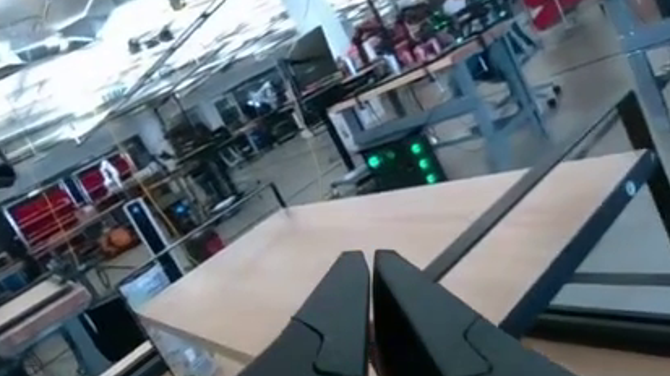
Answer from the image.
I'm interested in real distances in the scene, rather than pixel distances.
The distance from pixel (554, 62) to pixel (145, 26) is 363cm.
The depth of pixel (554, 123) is 363cm.
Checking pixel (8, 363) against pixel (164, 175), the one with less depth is pixel (8, 363).
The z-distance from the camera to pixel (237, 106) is 492cm.
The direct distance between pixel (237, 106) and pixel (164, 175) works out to 93cm.
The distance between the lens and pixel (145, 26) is 467cm.
